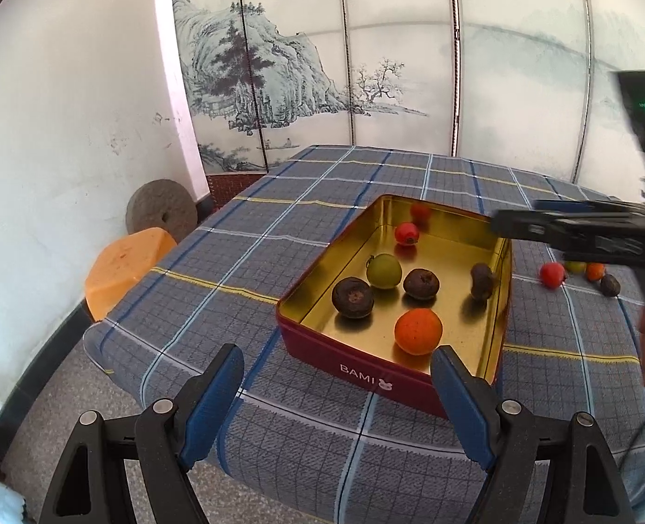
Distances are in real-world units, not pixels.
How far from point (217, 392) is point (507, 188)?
1.978 ft

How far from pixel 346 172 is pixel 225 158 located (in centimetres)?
123.3

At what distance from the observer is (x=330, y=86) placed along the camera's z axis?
1103 mm

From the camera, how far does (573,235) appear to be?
0.10 m

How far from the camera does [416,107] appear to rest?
917 millimetres

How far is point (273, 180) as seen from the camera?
1.909ft

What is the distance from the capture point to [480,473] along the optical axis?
136 mm

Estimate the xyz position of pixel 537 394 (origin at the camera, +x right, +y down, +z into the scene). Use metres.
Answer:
(0.181, 0.112, 0.172)

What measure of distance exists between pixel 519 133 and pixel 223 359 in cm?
108.0

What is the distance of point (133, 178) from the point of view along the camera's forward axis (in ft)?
4.23

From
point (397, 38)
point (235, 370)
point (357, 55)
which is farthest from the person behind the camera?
point (357, 55)

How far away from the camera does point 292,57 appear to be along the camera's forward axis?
1057 mm

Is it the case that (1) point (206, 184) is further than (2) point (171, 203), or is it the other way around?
(1) point (206, 184)

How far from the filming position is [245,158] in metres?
1.51

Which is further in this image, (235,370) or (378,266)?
(378,266)

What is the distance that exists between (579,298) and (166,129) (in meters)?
1.92

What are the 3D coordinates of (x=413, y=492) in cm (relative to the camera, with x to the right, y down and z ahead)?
(5.9, 15.4, 13.8)

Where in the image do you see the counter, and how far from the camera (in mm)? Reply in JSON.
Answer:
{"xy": [251, 253], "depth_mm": 378}

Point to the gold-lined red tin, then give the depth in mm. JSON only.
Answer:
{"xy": [363, 370], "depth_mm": 193}
